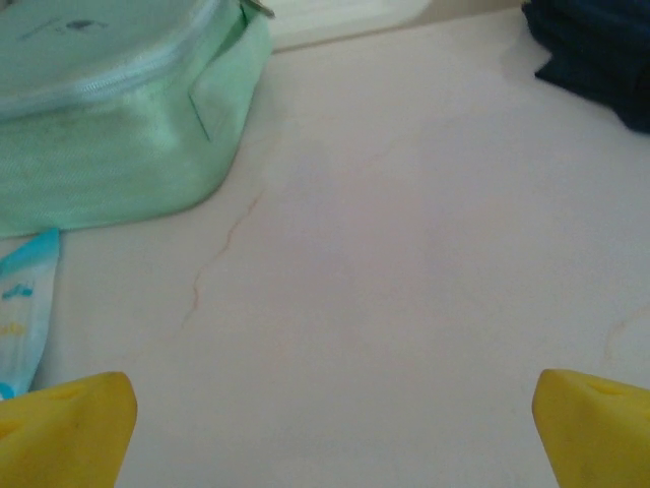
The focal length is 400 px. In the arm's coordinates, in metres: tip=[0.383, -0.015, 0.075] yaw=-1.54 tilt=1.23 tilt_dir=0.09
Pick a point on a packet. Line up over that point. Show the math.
Packet: pixel (25, 306)
Where the gripper would land: (362, 468)
Offset right in the picture ≈ -0.178 m
Offset up in the picture ≈ 0.086 m
Picture right, in the arm's axes = (cos(yaw), sin(yaw)) = (cos(-1.54), sin(-1.54)) = (0.031, -1.000)
Picture up, in the arm's axes = (-sin(yaw), cos(yaw)) = (1.000, 0.031)
Move = offset right × picture right + offset up × picture up = -0.178 × (0.031, -1.000) + 0.086 × (1.000, 0.031) = (0.080, 0.181) m
New position = tip + move = (0.383, -0.015) + (0.080, 0.181) = (0.463, 0.166) m
Distance to move = √(0.080² + 0.181²) = 0.198 m
Already lined up (within 0.02 m)? 0.198 ≥ 0.02, so no
